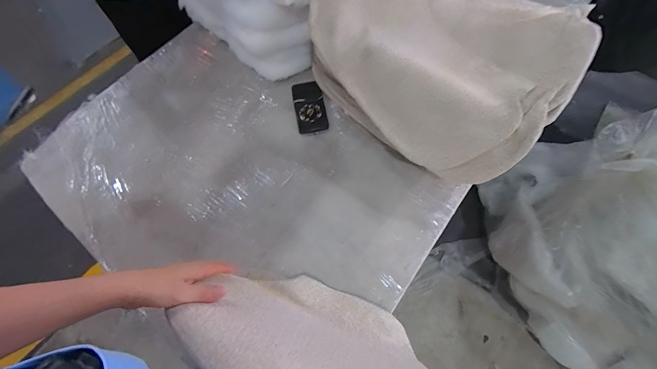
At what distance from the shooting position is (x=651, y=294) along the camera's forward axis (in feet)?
2.44

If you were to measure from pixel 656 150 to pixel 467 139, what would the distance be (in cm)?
76.0

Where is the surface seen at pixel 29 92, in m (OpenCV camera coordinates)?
(-2.075, -0.643, 2.026)

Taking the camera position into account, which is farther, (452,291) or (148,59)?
(452,291)

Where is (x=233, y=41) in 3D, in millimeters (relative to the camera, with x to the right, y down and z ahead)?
(-267, -403, 820)

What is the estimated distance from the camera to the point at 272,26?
705mm

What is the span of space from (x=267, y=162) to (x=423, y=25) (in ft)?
1.50

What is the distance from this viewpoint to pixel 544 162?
118.9 cm

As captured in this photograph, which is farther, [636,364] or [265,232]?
[636,364]

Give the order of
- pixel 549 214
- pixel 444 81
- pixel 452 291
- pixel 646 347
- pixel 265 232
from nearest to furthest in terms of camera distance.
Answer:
pixel 444 81, pixel 265 232, pixel 646 347, pixel 549 214, pixel 452 291

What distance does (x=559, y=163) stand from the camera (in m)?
1.16

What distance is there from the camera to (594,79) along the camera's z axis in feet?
5.11

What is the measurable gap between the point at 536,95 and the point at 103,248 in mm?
896

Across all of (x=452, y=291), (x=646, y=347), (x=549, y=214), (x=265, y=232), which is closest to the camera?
(x=265, y=232)

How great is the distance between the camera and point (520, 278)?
42.41 inches

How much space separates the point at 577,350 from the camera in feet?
3.22

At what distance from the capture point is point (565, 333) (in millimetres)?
991

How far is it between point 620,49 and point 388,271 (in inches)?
50.83

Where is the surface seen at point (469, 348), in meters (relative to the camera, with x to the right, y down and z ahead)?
(0.572, 0.666, 1.188)

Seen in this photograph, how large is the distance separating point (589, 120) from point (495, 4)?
4.616 ft

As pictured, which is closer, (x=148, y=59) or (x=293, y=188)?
(x=293, y=188)

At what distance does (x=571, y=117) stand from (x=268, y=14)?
67.10 inches

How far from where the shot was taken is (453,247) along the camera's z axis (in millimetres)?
1338
